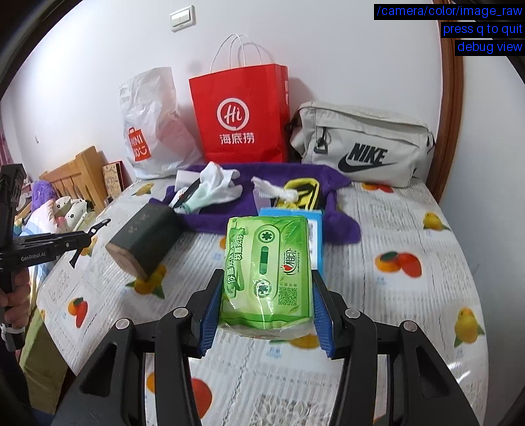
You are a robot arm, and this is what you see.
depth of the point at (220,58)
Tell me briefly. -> Estimated at 43.7 centimetres.
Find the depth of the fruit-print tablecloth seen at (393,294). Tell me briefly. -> 22.2 centimetres, roughly.
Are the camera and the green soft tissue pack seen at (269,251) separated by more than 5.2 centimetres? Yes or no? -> yes
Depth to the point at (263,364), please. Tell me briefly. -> Looks like 17.7 centimetres.
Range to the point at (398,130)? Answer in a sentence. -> Its depth is about 36.3 centimetres.
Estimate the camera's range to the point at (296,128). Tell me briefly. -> Roughly 48.3 centimetres from the viewpoint.
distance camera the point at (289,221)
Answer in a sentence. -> That's 12.4 centimetres.
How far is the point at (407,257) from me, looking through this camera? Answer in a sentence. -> I'd say 26.5 centimetres.
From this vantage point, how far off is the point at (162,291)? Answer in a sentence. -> The camera is 25.6 centimetres from the point at (162,291).
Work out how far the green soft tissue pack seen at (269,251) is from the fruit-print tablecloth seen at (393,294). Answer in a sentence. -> I get 21.8 centimetres.
